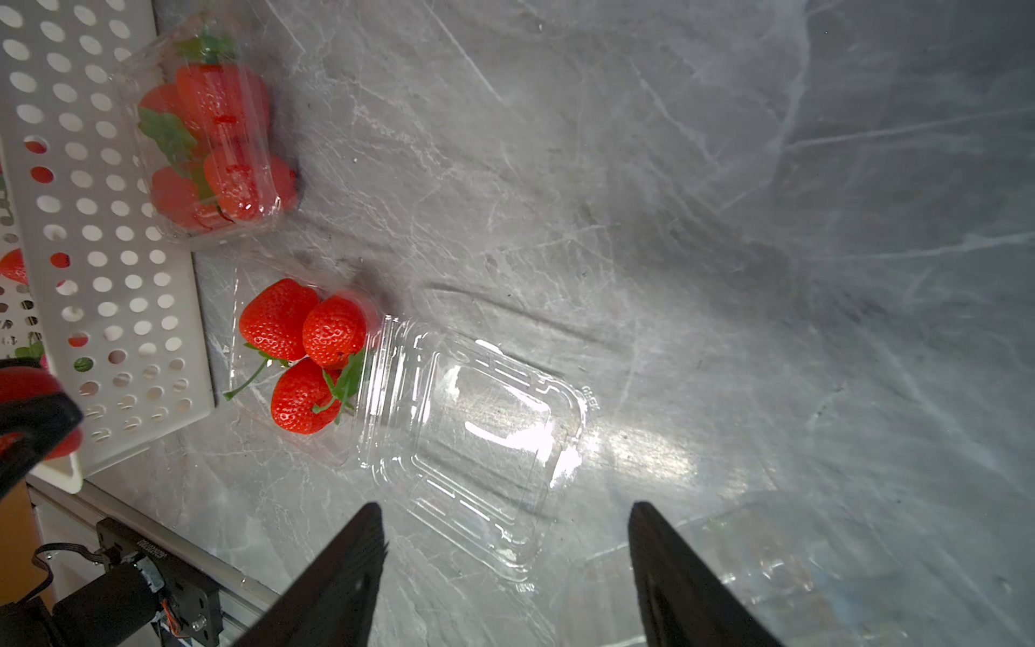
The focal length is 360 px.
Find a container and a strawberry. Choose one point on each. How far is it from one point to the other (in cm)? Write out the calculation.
Container: pixel (192, 84), depth ≈ 18.6 cm
Strawberry: pixel (303, 405), depth ≈ 20.9 cm
Difference in the image plane ≈ 16.5 cm
Depth difference = 20.9 - 18.6 = 2.3 cm
Distance = √(difference in the image plane² + depth difference²) = √(16.5² + 2.3²) = 16.7 cm
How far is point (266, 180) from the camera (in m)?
0.191
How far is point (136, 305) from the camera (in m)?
0.251
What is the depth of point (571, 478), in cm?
18.5
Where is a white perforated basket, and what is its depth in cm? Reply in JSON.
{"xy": [120, 297], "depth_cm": 24.3}
